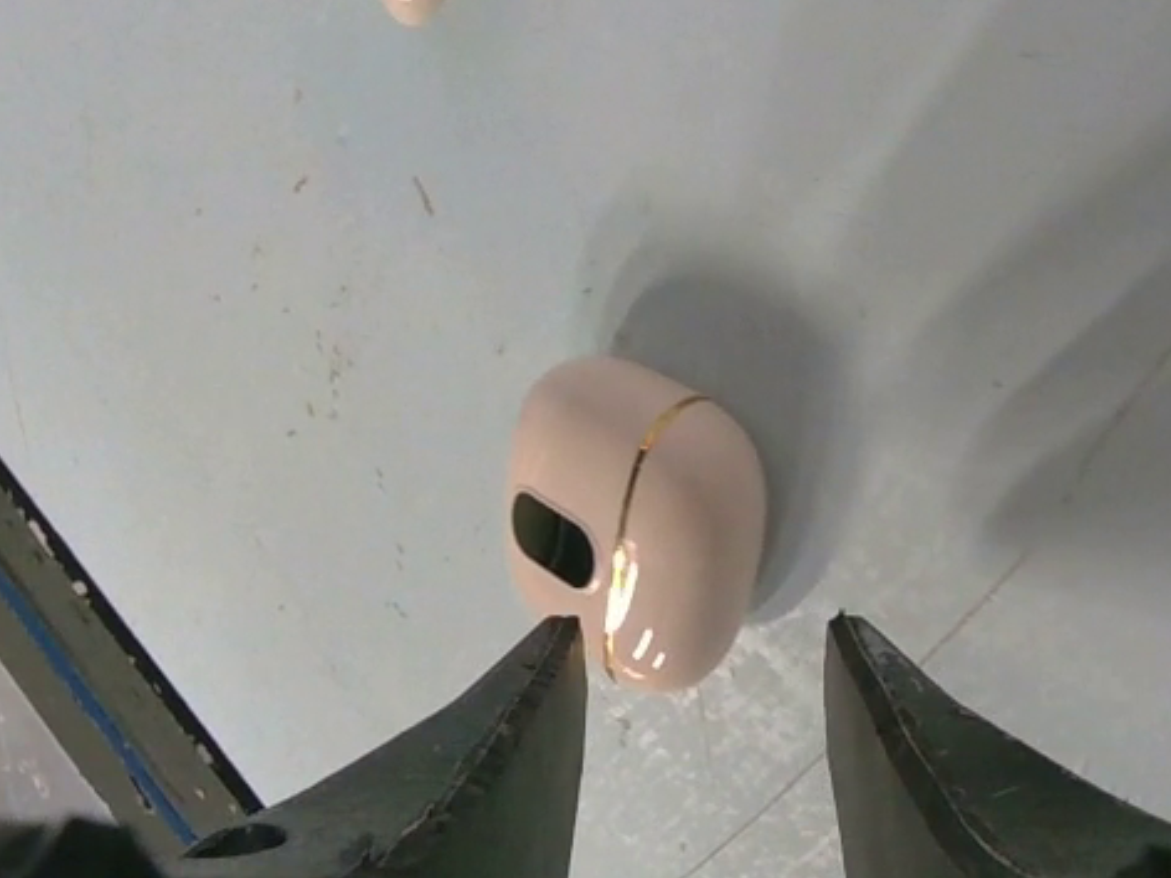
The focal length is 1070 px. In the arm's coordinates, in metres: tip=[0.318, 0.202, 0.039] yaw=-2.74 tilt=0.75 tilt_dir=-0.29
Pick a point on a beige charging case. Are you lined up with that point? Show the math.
Beige charging case: at (636, 477)
Spot straight below the gripper: (810, 559)
Gap right in the picture ≈ -0.016 m
Gap up in the picture ≈ 0.018 m
Picture right, in the arm's axes = (cos(yaw), sin(yaw)) = (cos(-2.74), sin(-2.74)) = (-0.920, -0.391)
Picture up, in the arm's axes = (-sin(yaw), cos(yaw)) = (0.391, -0.920)
Move = gap right × picture right + gap up × picture up = -0.016 × (-0.920, -0.391) + 0.018 × (0.391, -0.920) = (0.022, -0.010) m
Target = tip + move = (0.318, 0.202) + (0.022, -0.010) = (0.340, 0.192) m
Distance to move = √(0.022² + (-0.010)²) = 0.024 m
Lined up (within 0.02 m)? 0.024 ≥ 0.02, so no
